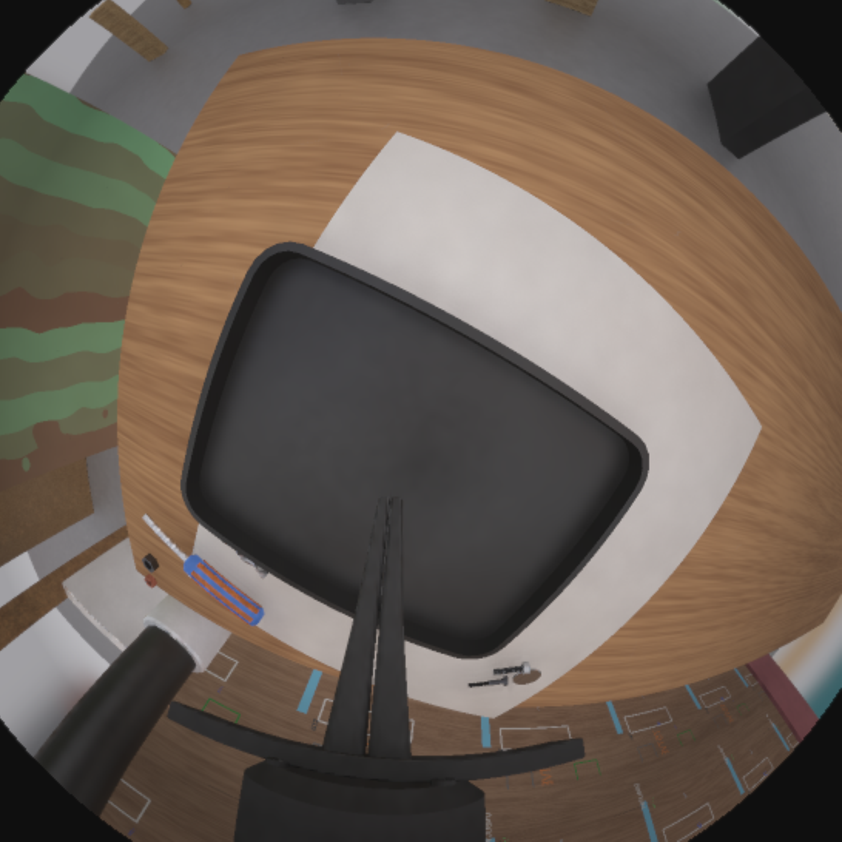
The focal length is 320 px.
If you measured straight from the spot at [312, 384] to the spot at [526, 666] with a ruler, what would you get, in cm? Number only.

25.4

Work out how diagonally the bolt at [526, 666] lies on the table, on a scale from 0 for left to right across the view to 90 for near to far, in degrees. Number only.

5

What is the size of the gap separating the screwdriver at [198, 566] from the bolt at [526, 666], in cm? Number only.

18.1

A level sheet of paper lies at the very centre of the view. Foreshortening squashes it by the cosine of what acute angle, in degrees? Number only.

13

